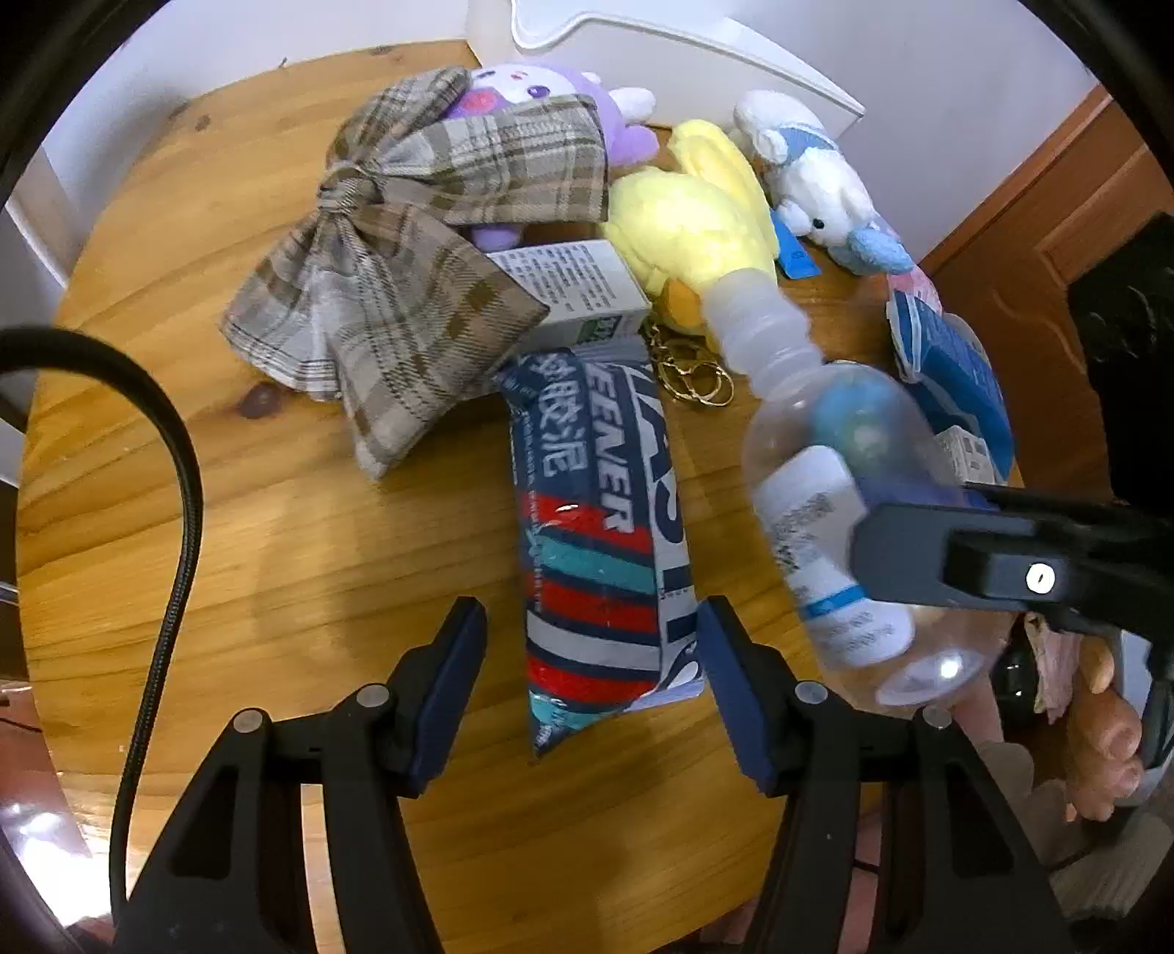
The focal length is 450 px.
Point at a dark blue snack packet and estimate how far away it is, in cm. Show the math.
Position in the image: (605, 555)
Opposite edges: (520, 552), (684, 535)
Size in pixels = sqrt((684 - 520)^2 + (552 - 535)^2) = 165 px
Physical size ≈ 4.2 cm
Depth = focal length * physical size / size in pixels = 450 * 4.2 / 165 = 11.5 cm
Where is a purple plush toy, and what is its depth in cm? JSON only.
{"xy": [629, 147], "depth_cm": 15.0}
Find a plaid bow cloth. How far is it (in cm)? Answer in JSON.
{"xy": [376, 310], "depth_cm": 11.6}
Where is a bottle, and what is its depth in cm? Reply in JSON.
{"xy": [837, 439], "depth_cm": 9.5}
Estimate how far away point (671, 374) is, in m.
0.164
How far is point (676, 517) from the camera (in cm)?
11.6
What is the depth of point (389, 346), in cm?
11.5
